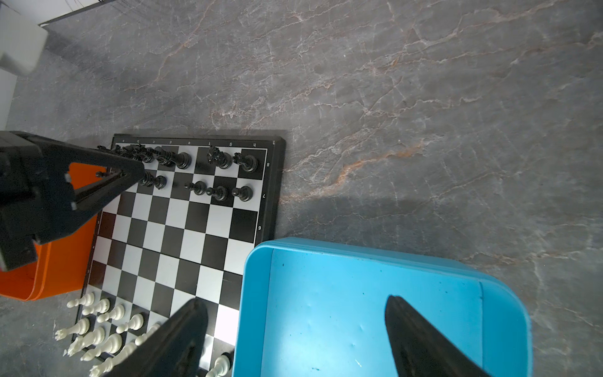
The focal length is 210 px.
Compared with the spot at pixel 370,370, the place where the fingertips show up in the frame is higher.
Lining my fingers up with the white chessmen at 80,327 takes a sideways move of 28 cm to the left.
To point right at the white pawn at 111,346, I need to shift 22 cm to the left and 19 cm down.
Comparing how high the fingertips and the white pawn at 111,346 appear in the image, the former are higher.
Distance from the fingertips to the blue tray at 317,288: 12 cm.
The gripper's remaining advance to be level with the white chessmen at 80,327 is 11 cm.
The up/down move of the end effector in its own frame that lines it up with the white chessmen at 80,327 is 19 cm down.
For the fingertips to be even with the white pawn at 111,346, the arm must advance 9 cm.
